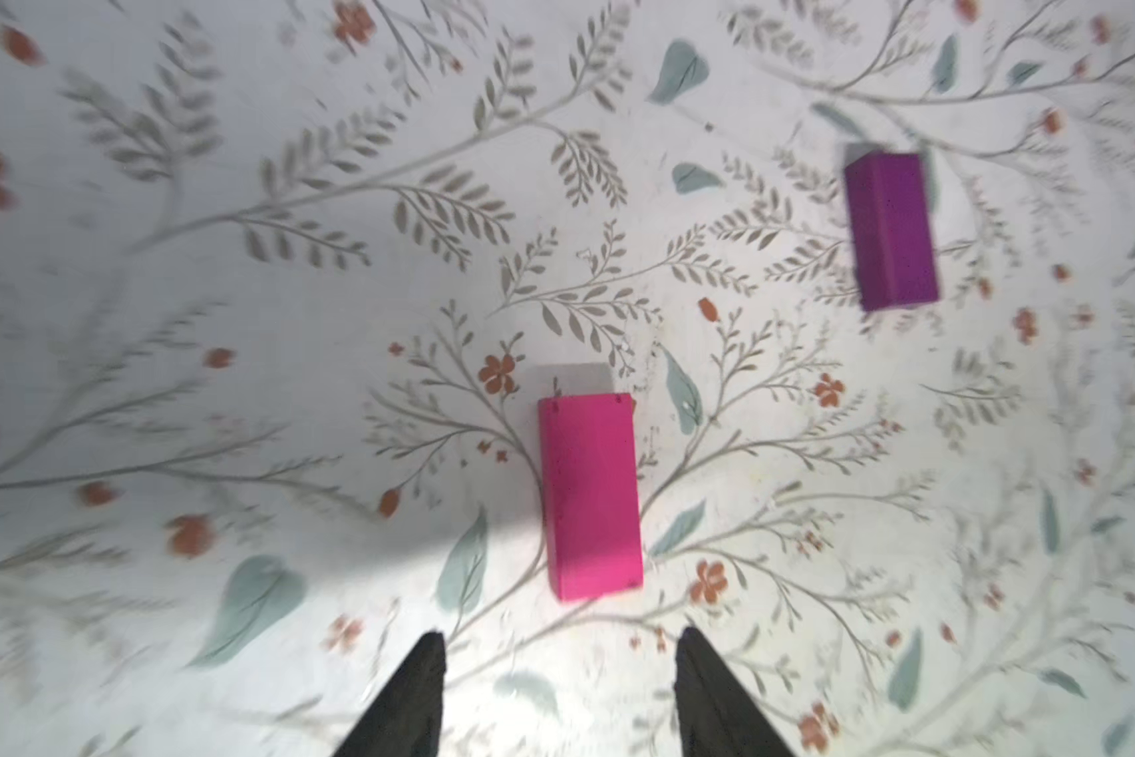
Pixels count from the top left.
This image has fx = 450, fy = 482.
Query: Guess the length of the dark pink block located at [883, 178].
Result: 0.058 m
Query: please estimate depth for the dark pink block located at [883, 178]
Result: 0.178 m
